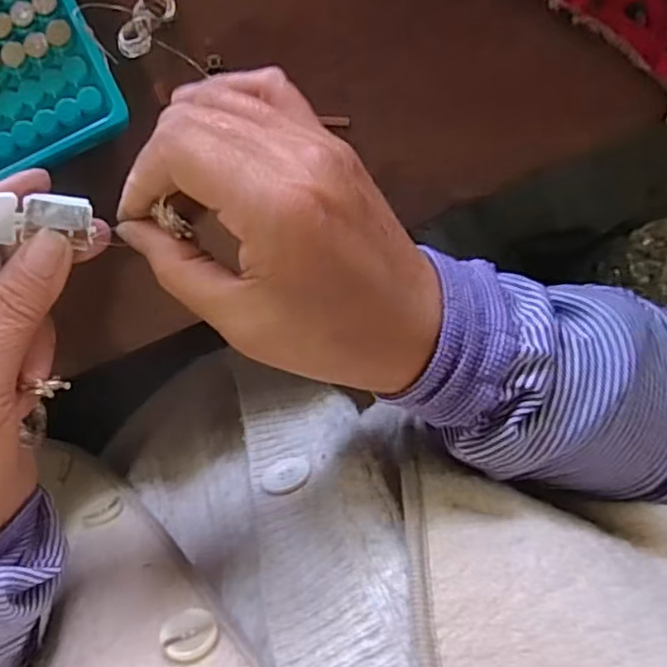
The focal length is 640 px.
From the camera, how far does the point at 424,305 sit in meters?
0.237

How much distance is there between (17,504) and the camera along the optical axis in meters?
0.228

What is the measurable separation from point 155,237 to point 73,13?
13.0 centimetres

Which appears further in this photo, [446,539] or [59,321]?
[59,321]

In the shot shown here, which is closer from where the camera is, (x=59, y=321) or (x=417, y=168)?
(x=59, y=321)

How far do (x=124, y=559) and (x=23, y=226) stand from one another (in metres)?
0.159

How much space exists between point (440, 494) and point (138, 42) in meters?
0.237

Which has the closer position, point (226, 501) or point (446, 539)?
point (446, 539)

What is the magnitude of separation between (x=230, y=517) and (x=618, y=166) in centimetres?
58.1

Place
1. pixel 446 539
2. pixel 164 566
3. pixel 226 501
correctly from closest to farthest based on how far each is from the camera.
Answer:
pixel 446 539
pixel 164 566
pixel 226 501

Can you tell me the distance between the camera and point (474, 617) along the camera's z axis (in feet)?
0.745

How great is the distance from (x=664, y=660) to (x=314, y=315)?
0.137m

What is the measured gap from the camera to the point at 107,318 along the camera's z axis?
307 millimetres

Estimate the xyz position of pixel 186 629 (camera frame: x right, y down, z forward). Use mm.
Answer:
(-58, 112, 240)

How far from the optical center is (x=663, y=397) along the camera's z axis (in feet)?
0.934

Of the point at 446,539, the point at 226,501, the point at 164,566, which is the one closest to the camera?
the point at 446,539

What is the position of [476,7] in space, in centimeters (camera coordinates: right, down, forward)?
(6.4, -16.2, 33.9)

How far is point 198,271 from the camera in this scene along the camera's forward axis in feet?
0.743

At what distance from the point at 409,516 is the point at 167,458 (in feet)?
0.536

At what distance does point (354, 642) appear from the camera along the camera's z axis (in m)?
0.234

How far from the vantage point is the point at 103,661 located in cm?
23.4

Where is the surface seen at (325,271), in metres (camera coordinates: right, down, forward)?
(-0.005, -0.020, 0.206)

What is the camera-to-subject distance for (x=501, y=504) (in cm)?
26.9
